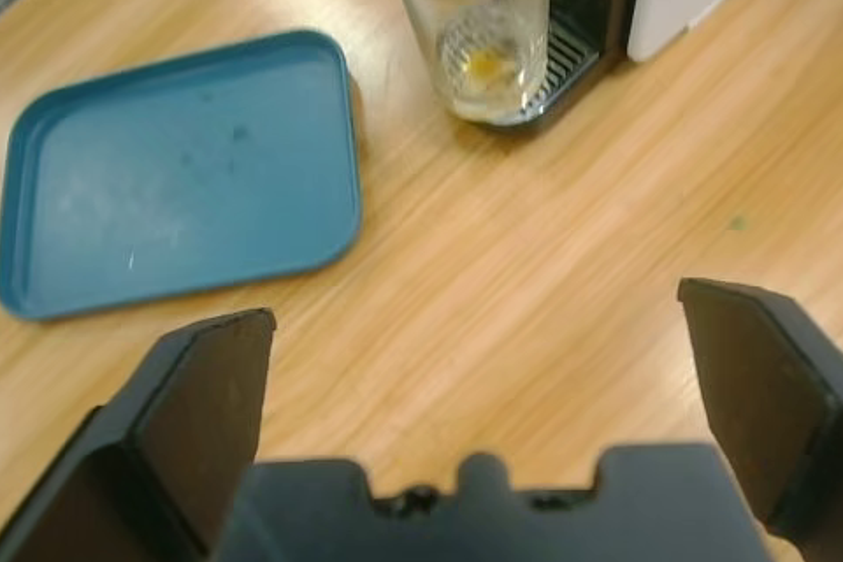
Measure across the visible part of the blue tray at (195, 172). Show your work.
Actual size ≈ 24.1 cm
Edges: (3, 206), (353, 141)
Size in pixels = sqrt((353 - 3)^2 + (206 - 141)^2) = 356 px
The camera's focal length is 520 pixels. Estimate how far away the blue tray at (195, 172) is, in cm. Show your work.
Depth = focal length * actual size / size in pixels = 520 * 24.1 / 356 = 35.2 cm
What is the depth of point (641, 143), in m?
0.302
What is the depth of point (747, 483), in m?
0.091
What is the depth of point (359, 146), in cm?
32.6
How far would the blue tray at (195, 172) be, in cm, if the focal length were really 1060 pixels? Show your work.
Depth = focal length * actual size / size in pixels = 1060 * 24.1 / 356 = 71.8 cm
